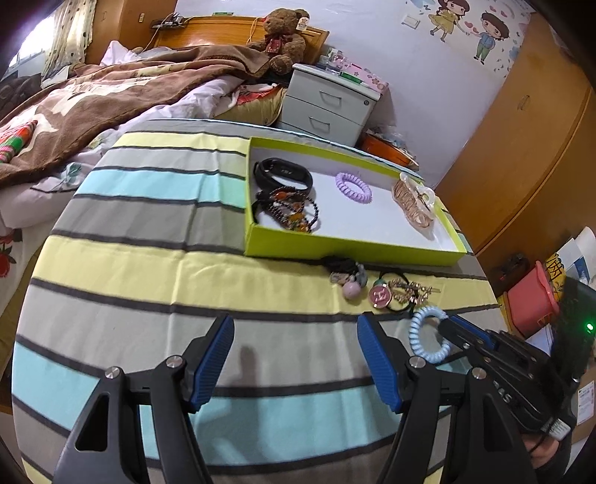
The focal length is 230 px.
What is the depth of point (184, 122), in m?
0.289
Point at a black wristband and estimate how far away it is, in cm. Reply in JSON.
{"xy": [263, 172], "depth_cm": 22.3}
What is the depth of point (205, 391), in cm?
6.9
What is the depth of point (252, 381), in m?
0.125
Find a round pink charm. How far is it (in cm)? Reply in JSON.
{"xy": [379, 295], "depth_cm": 18.6}
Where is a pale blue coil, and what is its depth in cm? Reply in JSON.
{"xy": [421, 313], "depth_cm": 18.4}
